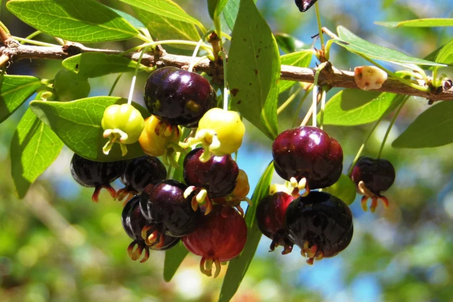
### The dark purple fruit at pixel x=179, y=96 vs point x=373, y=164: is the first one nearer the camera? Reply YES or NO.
YES

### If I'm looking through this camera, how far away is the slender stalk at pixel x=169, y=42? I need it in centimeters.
Roughly 25.3 cm

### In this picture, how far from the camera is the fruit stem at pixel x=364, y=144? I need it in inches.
Roughly 10.7 in

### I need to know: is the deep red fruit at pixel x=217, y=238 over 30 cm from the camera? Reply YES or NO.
NO

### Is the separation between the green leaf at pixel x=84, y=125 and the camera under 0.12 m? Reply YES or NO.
NO

